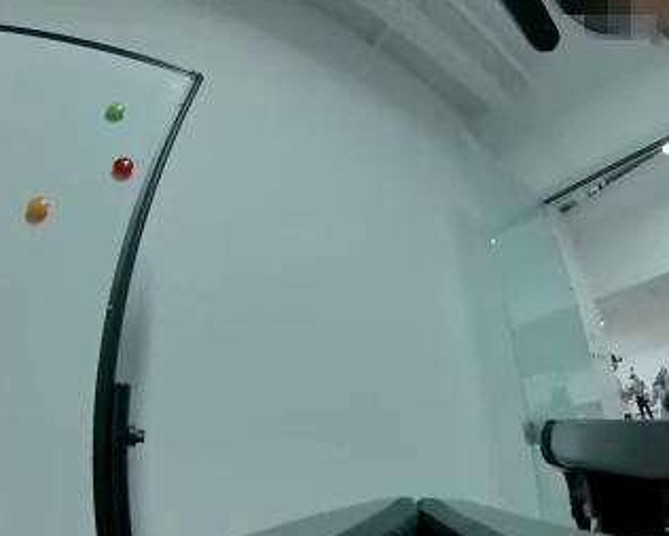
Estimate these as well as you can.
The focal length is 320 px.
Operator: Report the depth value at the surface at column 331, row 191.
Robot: 1.187 m
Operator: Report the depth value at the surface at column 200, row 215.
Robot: 0.886 m
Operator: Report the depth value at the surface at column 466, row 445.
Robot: 0.944 m
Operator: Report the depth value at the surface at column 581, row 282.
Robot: 2.132 m
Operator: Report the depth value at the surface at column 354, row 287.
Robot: 1.037 m
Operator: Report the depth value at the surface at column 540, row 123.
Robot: 1.807 m
